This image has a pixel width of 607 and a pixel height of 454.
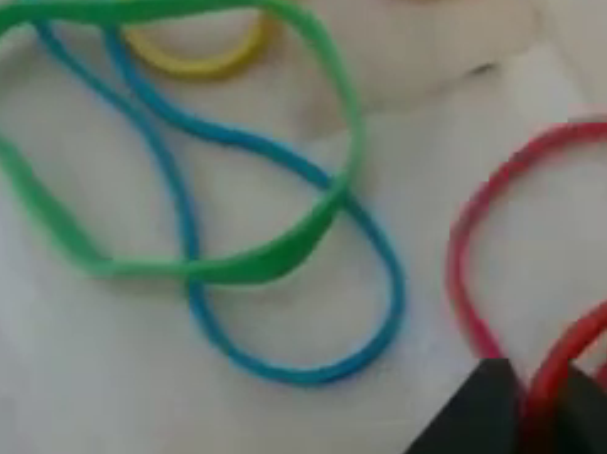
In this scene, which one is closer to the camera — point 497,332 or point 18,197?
point 497,332

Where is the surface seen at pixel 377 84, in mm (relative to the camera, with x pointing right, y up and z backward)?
(12, 22, -127)

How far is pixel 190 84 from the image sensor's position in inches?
5.22

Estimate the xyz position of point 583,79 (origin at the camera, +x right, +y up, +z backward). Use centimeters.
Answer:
(4.4, 2.3, -12.1)

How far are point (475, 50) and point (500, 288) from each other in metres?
0.039

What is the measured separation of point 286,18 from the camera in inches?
5.06

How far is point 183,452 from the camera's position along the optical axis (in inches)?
4.54

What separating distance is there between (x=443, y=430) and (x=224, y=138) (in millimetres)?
64

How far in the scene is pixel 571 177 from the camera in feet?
0.381

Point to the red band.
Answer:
(571, 288)

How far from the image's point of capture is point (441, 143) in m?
0.122

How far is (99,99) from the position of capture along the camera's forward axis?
0.135 meters

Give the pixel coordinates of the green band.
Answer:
(143, 128)

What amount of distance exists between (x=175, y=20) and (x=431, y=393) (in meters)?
0.073

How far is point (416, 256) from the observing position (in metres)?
0.117

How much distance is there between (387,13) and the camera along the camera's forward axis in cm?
13.0
